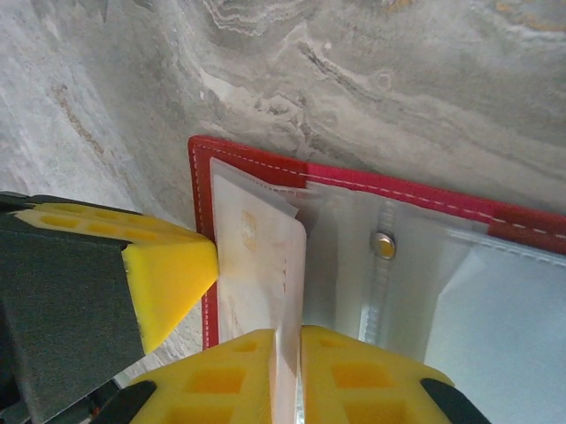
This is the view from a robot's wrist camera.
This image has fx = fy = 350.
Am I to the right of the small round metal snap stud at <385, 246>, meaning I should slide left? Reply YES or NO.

NO

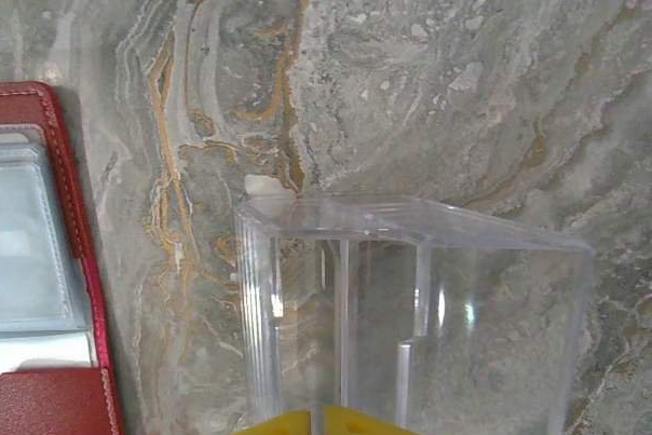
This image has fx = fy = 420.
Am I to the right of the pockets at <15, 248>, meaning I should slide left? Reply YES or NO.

YES

